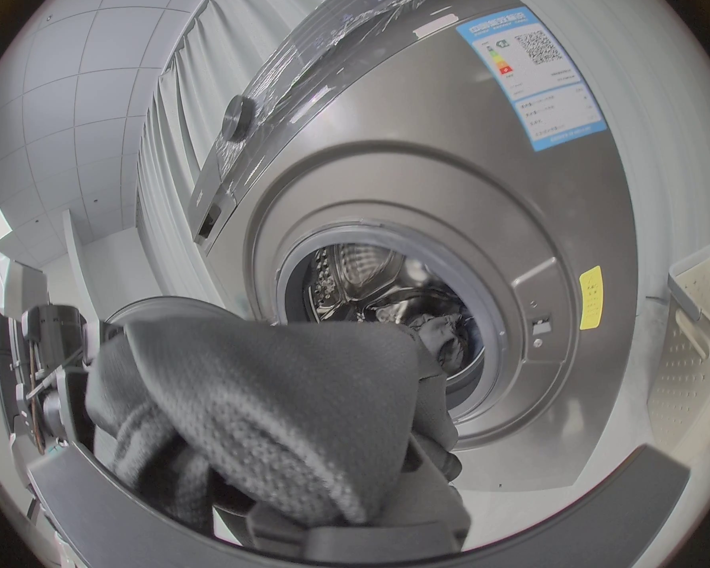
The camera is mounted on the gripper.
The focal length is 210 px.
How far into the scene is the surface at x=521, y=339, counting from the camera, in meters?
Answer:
It's 0.156 m away.
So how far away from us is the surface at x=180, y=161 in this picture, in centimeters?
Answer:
100.4 cm.
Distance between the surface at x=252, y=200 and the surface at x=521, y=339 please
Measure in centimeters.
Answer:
Close to 33.6 cm.
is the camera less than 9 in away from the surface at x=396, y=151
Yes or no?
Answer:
Yes.
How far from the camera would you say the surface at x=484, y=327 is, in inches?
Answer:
Its depth is about 6.6 in.
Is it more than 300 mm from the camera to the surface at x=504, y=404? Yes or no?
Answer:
No.
